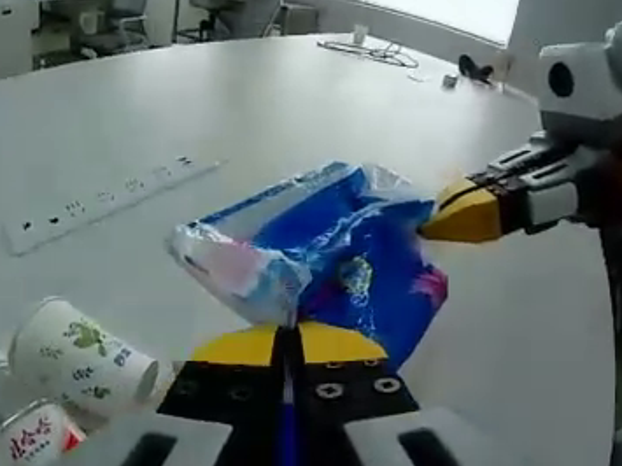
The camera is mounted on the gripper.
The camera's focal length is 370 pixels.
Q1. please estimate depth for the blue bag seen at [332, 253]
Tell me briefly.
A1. 14.5 centimeters, roughly.

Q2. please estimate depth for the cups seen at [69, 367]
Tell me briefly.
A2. 17.0 centimeters, roughly.

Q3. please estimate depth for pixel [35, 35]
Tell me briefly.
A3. 338.9 centimeters, roughly.

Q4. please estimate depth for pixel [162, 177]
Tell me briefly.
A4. 42.6 centimeters, roughly.

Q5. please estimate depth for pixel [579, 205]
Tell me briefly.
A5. 17.4 centimeters, roughly.

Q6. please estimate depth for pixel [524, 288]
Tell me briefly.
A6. 38.9 centimeters, roughly.

